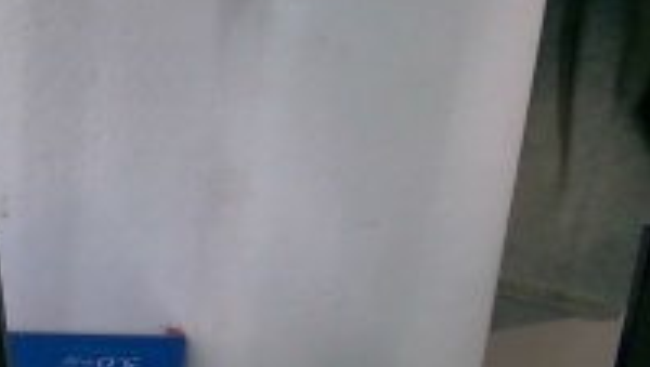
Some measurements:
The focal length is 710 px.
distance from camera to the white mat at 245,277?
31.9 centimeters
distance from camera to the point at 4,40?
27.9 centimeters
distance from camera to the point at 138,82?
29.1 centimeters
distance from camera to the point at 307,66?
29.9 centimeters
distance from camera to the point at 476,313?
33.8 centimeters
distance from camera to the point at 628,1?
44.8 centimeters
